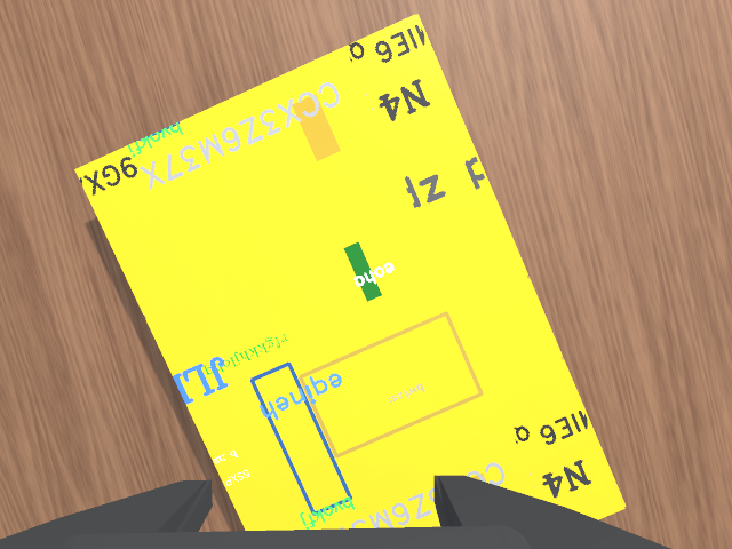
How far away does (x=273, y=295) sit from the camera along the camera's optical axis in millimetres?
197

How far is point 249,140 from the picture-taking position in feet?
0.63

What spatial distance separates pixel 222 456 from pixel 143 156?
111 millimetres

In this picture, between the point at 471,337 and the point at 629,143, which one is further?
the point at 629,143

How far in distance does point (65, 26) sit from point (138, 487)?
187mm

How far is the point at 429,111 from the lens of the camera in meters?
0.19

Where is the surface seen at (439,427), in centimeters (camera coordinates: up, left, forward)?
(-5.5, -2.7, 20.0)

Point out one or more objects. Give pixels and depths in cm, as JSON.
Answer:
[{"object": "book", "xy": [347, 297], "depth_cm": 19.7}]

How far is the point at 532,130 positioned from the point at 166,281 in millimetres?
150

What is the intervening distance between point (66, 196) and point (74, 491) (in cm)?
12.1

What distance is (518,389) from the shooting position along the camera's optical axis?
19.9cm

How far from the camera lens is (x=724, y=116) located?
21.7 cm

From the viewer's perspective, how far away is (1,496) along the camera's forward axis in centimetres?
22.9

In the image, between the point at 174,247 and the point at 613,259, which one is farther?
the point at 613,259

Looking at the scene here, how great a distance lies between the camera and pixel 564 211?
8.66 inches

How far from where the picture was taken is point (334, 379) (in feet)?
0.65

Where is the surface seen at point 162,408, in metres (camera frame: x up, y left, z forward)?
(-0.055, 0.083, 0.226)
